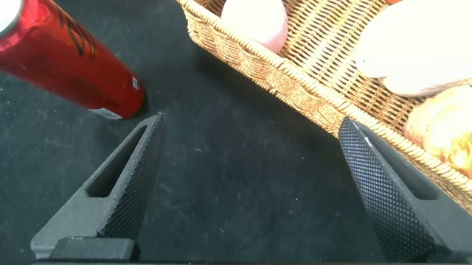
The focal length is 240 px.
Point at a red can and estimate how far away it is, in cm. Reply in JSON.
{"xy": [53, 54], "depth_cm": 14.6}
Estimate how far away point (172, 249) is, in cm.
22.7
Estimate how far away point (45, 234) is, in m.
0.065
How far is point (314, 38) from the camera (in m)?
0.256
